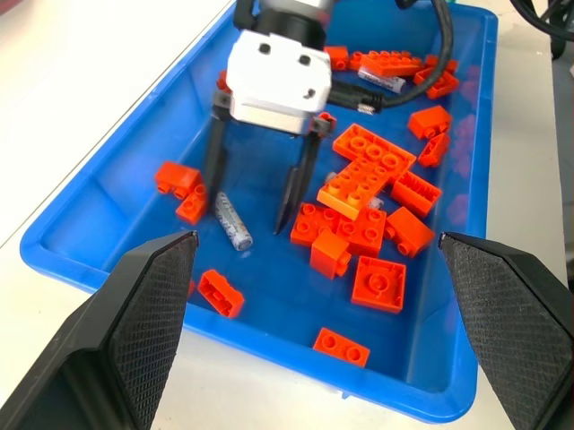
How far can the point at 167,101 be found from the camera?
0.252m

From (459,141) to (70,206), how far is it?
0.261m

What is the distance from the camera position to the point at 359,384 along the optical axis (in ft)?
0.476

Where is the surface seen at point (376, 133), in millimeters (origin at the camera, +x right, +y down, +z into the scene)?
(77, -71, 299)

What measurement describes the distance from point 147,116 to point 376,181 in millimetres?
162

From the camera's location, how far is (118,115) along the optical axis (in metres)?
0.323

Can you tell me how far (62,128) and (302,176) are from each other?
0.236 m

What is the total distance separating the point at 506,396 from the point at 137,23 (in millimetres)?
491

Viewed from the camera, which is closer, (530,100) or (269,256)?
(269,256)

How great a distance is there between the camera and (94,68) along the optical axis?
36.9cm

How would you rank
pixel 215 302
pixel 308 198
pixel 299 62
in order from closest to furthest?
pixel 299 62 < pixel 215 302 < pixel 308 198

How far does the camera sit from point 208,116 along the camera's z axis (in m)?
0.308

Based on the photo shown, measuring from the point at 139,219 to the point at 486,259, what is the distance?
229 millimetres

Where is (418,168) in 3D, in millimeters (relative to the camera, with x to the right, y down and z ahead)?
(105, -38, 276)

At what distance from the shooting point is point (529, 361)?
6.4 centimetres

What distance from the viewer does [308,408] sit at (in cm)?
19.2

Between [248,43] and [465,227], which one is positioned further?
[465,227]

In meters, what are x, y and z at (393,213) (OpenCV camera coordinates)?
(0.074, -0.002, 0.240)

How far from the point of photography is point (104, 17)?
0.424 meters

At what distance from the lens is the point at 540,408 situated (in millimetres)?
61

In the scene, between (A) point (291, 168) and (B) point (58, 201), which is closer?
(B) point (58, 201)

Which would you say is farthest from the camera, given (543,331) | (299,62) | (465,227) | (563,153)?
(563,153)

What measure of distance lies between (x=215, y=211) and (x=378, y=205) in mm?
115
